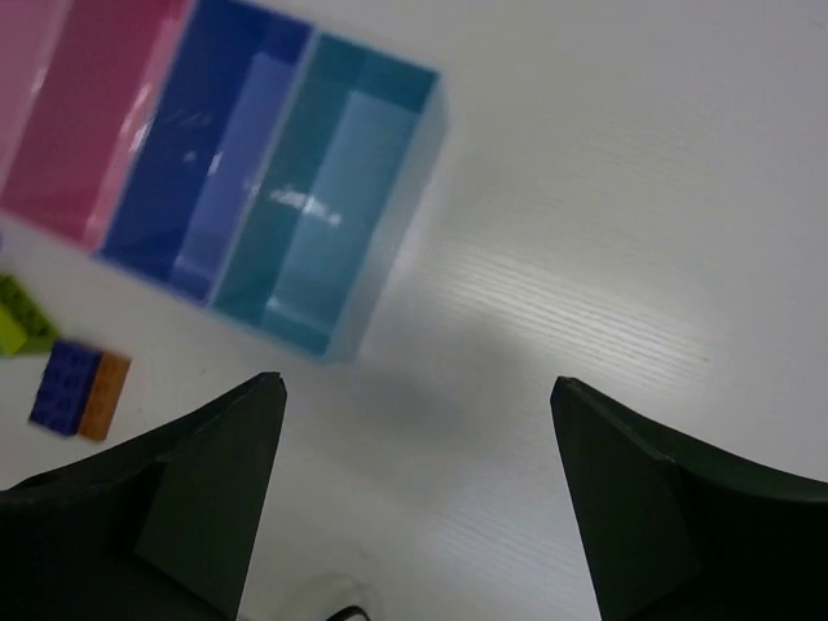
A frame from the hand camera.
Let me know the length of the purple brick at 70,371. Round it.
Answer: 6 centimetres
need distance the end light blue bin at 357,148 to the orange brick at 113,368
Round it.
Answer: 23 centimetres
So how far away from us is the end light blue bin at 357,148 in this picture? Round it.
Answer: 34 centimetres
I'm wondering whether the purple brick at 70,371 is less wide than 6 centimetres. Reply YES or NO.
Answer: YES
